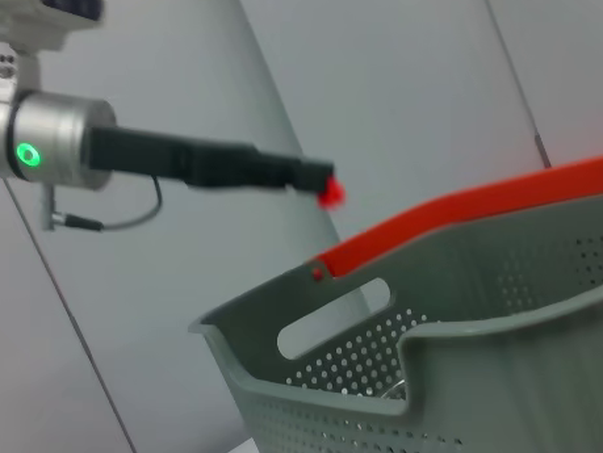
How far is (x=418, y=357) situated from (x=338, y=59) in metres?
0.531

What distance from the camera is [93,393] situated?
33.40 inches

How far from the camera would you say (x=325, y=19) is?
2.581 feet

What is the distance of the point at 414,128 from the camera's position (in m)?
0.724

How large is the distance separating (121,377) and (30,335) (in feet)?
0.351

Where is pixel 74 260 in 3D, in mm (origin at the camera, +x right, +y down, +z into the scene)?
(-244, 37, 852)

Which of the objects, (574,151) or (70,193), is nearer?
(574,151)

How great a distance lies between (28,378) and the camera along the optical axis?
2.684 ft

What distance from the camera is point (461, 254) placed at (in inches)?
25.74

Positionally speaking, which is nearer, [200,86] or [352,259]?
[352,259]

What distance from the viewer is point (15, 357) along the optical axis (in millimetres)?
814

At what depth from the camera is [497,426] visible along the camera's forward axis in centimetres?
29.8

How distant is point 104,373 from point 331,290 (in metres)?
0.343

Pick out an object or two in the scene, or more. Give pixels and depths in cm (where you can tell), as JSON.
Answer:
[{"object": "small red block", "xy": [329, 192]}, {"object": "storage bin", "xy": [545, 372], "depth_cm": 27.4}]

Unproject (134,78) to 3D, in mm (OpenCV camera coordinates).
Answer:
(-188, -167, 902)

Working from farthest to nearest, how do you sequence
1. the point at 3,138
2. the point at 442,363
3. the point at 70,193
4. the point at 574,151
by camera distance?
the point at 70,193
the point at 574,151
the point at 3,138
the point at 442,363

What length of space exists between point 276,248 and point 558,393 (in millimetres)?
701

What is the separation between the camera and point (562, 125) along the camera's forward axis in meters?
0.567
